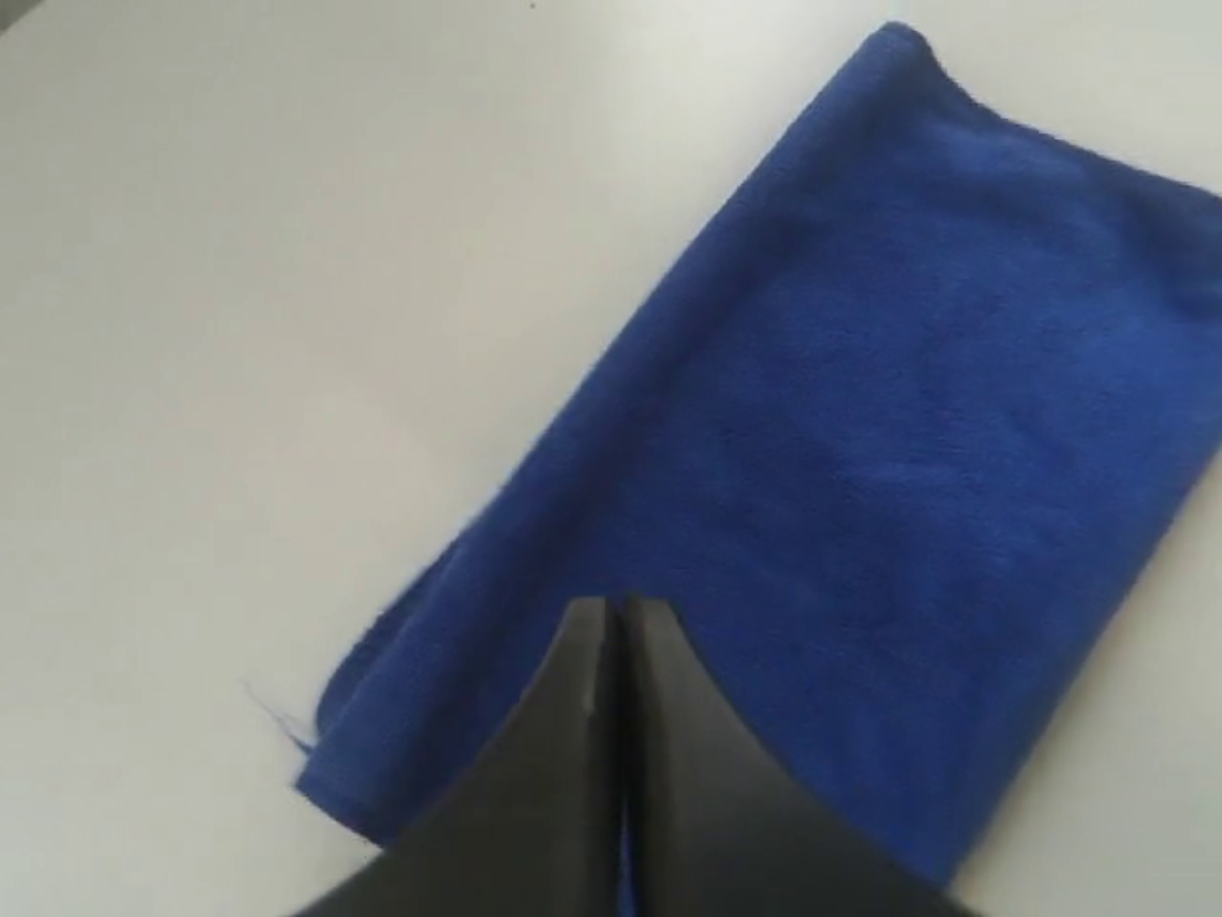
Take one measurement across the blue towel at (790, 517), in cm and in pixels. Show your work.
Real size ≈ 16.2 cm
Edge pixels: (580, 388), (1067, 687)
Size in pixels = √((1067 - 580)² + (687 - 388)²) = 571 px
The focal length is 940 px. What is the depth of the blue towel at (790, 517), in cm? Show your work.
Distance from the camera = focal length · real size / size in pixels = 940 · 16.2 / 571 = 26.7 cm
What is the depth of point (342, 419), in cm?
32.2
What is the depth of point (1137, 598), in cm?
27.2
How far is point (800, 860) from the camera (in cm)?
6.5
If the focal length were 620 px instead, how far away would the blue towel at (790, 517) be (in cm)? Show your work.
Distance from the camera = focal length · real size / size in pixels = 620 · 16.2 / 571 = 17.6 cm
